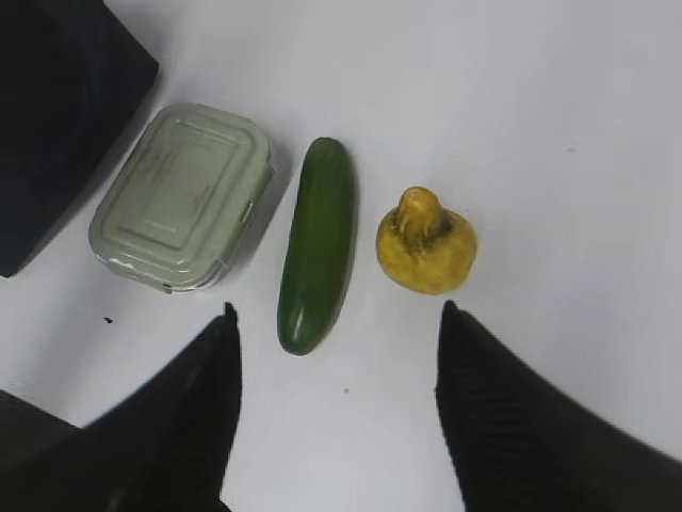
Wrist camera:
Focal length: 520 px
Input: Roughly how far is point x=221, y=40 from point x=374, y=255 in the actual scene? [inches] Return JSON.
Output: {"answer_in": 10.6}
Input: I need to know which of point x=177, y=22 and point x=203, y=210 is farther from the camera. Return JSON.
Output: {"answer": "point x=177, y=22"}
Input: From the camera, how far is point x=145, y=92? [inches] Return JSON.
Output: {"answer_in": 19.0}
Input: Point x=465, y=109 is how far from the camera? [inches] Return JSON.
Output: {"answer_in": 18.4}
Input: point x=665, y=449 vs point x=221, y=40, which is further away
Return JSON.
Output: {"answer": "point x=221, y=40"}
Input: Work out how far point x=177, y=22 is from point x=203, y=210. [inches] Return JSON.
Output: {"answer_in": 9.9}
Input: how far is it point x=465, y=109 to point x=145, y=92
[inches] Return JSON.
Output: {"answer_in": 11.5}
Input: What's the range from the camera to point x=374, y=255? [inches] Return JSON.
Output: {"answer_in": 16.7}
